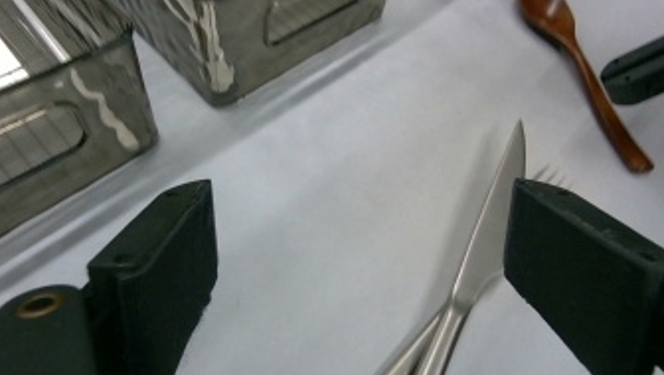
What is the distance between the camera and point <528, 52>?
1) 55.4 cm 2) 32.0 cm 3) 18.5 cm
2) 32.0 cm
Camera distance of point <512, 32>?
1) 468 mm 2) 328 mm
2) 328 mm
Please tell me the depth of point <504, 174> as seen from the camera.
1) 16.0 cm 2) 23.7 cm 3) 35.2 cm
2) 23.7 cm
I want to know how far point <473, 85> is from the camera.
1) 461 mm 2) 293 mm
2) 293 mm
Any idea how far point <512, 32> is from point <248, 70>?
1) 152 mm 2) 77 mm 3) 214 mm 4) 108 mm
3) 214 mm
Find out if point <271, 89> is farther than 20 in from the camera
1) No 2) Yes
1) No
